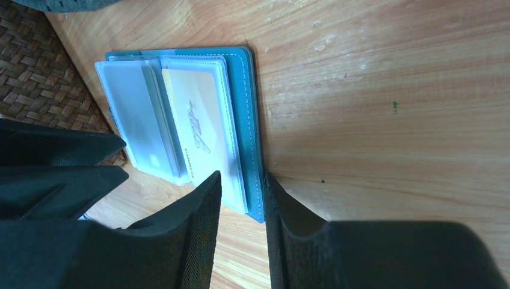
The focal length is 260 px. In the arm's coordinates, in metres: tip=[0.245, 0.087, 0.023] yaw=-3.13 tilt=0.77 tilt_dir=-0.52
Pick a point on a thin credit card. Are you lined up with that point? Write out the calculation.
Thin credit card: pixel (207, 144)
Spot straight below the gripper: (242, 176)
Offset right in the picture ~ -0.028 m
Offset up in the picture ~ 0.010 m
Picture right, in the arm's axes = (cos(yaw), sin(yaw)) = (cos(-3.13), sin(-3.13)) = (-1.000, -0.012)
Picture up, in the arm's axes = (-sin(yaw), cos(yaw)) = (0.012, -1.000)
Move = offset right * picture right + offset up * picture up = -0.028 * (-1.000, -0.012) + 0.010 * (0.012, -1.000) = (0.028, -0.010) m
Target = tip + move = (0.245, 0.087) + (0.028, -0.010) = (0.273, 0.077) m
Distance to move = sqrt(0.028**2 + (-0.010)**2) = 0.030 m
Lined up (within 0.02 m)? 0.030 >= 0.02, so no
